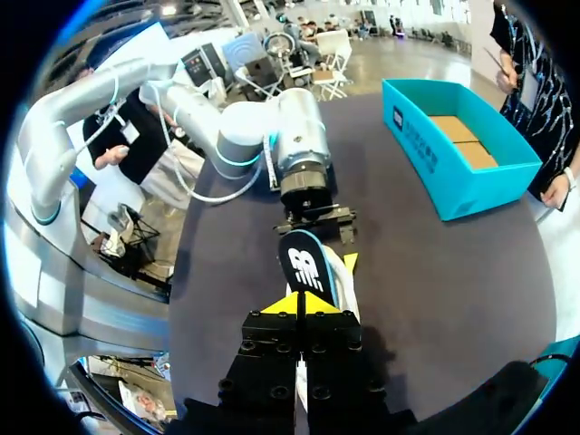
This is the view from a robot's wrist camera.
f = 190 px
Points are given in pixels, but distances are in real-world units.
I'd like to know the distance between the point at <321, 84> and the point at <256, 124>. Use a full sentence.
The vector from the point at <321, 84> to the point at <256, 124> has a length of 185.5 cm.
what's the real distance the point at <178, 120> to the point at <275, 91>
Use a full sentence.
The distance separating the point at <178, 120> and the point at <275, 91> is roughly 253.9 cm.
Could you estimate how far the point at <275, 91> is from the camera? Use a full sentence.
The distance from the camera to the point at <275, 91> is 225.6 cm.
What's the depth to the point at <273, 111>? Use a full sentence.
In this image, the depth of the point at <273, 111> is roughly 31.4 cm.
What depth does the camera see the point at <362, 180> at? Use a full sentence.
The distance from the camera to the point at <362, 180> is 39.5 cm.
